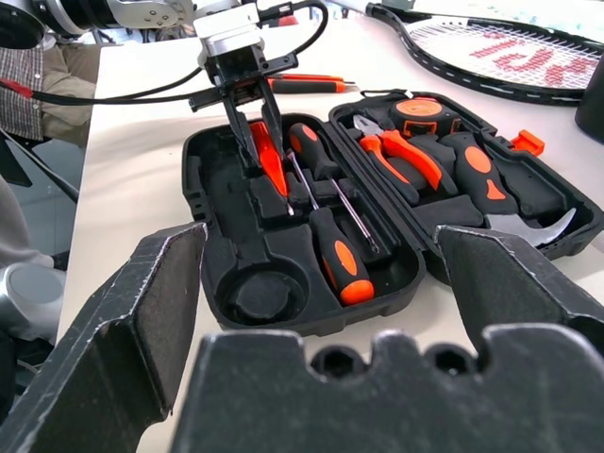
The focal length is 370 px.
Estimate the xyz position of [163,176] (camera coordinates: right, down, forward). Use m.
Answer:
(-0.130, -0.045, 0.365)

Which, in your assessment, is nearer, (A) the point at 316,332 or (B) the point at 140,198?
(A) the point at 316,332

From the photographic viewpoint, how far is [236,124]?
0.332 metres

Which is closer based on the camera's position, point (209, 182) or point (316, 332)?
point (316, 332)

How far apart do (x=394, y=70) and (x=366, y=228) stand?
1.201ft

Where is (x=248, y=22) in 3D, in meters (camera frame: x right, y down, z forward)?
(-0.038, -0.157, 0.293)

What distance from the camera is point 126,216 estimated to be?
32.3cm

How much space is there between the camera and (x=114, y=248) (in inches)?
11.65

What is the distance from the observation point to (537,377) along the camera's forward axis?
4.6cm

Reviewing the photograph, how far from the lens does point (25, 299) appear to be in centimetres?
39.9

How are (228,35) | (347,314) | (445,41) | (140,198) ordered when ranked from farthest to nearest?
1. (445,41)
2. (140,198)
3. (228,35)
4. (347,314)

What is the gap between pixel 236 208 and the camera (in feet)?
1.021

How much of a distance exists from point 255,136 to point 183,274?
0.285 m

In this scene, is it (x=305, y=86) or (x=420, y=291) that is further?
(x=305, y=86)

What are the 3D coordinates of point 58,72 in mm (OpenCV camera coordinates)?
(-729, -457, 1133)

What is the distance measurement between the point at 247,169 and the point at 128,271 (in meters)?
0.278

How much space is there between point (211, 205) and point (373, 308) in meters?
0.155

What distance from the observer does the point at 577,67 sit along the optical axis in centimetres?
52.3

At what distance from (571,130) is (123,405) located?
0.502 metres

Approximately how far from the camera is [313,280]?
0.234 m

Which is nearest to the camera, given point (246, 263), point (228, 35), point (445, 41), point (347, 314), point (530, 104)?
point (347, 314)

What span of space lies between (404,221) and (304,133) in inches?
5.57

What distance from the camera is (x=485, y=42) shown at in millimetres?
609
